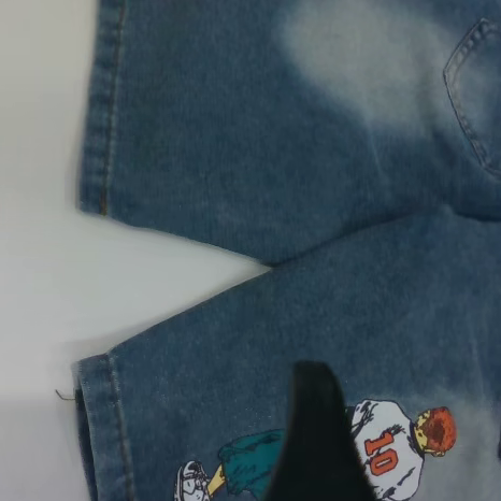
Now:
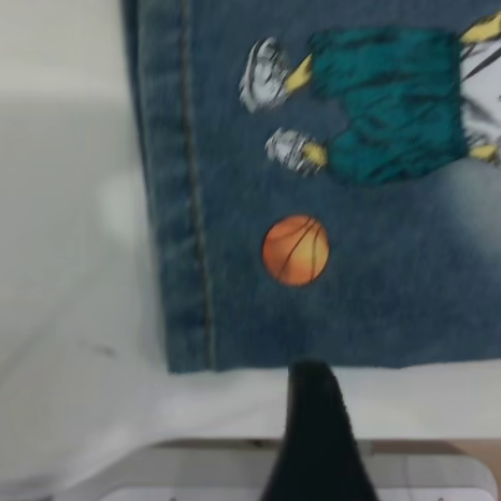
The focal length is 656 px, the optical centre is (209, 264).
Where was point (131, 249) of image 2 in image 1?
out of view
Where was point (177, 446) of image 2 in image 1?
out of view
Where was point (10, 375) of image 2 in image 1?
out of view
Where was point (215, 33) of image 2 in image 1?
[150, 468]
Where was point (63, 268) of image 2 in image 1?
out of view
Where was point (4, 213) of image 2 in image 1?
out of view
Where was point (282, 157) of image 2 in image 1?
out of view
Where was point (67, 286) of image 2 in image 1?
out of view
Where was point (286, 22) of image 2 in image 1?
[199, 445]
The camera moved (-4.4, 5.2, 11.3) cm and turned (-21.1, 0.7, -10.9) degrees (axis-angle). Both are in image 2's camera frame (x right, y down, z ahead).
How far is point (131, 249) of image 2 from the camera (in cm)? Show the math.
Match in image 1: out of view, so can't triangulate
Depth by eye ≈ 24.2 cm
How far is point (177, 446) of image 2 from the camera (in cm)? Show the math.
Match in image 1: out of view, so can't triangulate
Depth by eye ≈ 25.9 cm
